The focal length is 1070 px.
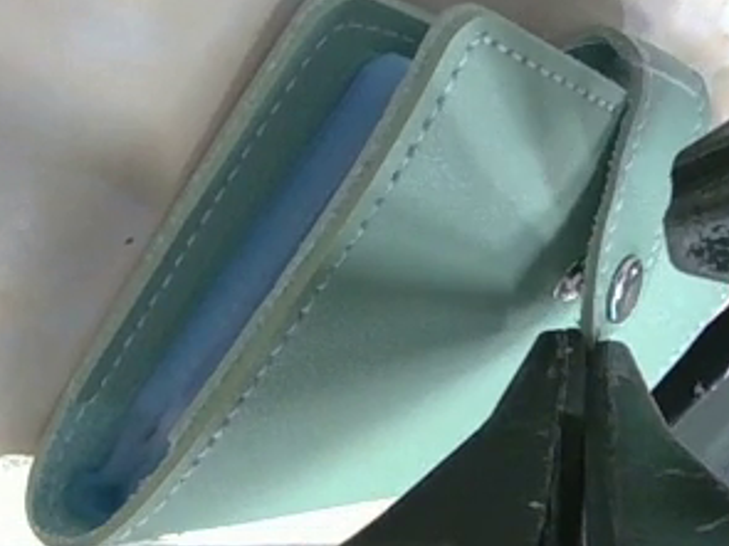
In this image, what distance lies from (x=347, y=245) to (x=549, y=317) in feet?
0.141

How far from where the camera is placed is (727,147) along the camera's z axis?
114 mm

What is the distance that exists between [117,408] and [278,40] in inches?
1.86

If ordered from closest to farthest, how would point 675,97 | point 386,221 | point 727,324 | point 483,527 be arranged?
point 483,527, point 386,221, point 675,97, point 727,324

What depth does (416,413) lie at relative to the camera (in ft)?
0.461

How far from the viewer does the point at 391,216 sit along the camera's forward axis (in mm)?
114

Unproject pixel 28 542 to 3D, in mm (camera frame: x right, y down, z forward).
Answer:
(-42, 34, 149)

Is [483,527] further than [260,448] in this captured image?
No

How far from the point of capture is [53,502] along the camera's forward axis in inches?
5.28

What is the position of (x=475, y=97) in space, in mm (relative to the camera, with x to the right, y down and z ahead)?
(12, -18, 111)

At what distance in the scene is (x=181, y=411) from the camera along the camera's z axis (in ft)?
0.428

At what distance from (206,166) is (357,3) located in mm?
24

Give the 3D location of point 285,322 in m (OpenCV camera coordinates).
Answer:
(-0.008, 0.005, 0.116)

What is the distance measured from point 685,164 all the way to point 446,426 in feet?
0.164

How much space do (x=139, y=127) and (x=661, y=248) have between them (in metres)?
0.074

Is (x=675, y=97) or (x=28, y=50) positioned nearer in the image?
(x=28, y=50)

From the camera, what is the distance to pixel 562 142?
4.97 inches

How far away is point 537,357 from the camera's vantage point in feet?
0.430

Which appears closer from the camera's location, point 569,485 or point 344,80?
point 569,485

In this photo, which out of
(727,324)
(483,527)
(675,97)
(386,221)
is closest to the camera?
(483,527)

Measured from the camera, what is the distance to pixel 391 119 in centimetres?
10.8

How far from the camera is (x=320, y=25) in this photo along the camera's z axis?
112mm

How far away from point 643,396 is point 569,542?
3.4 centimetres
